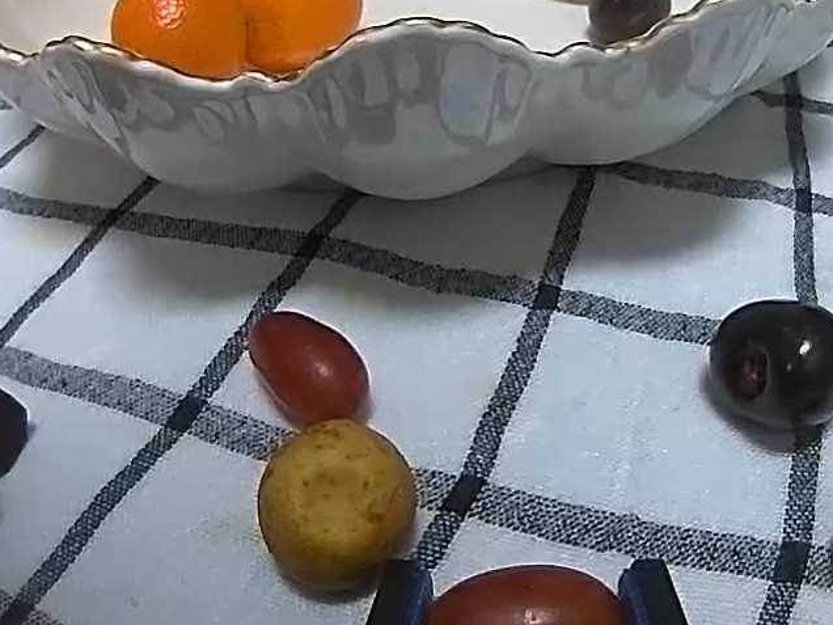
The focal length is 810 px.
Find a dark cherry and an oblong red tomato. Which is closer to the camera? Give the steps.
Dark cherry: at (785, 364), depth ≈ 13.9 cm
Oblong red tomato: at (529, 624), depth ≈ 11.2 cm
Compare the depths: 11.2 < 13.9
Closer to the camera: oblong red tomato
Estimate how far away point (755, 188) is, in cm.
20.4
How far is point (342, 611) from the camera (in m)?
0.126
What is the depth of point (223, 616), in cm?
12.4
